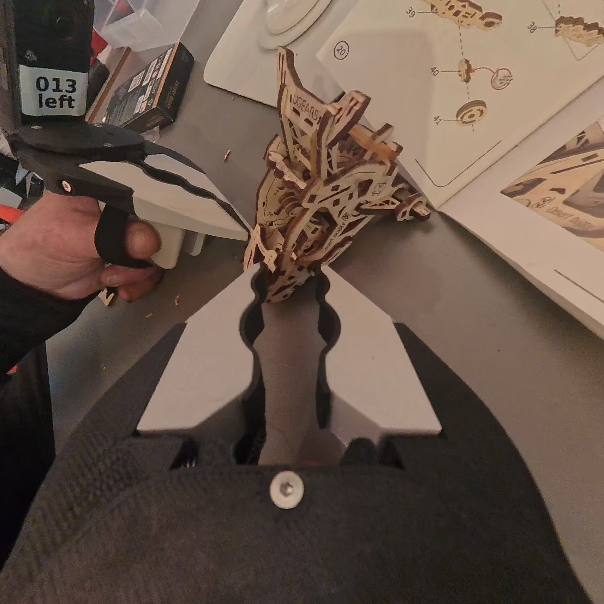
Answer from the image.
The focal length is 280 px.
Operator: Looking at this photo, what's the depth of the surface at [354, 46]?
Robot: ~12.2 cm
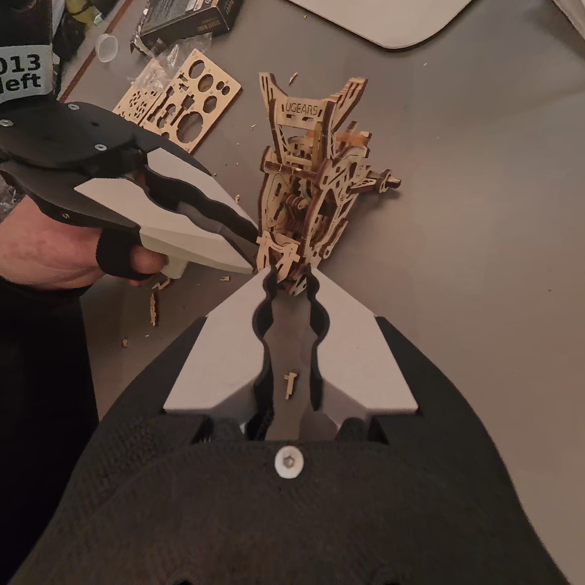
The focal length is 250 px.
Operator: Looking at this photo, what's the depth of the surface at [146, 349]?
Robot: ~22.6 cm
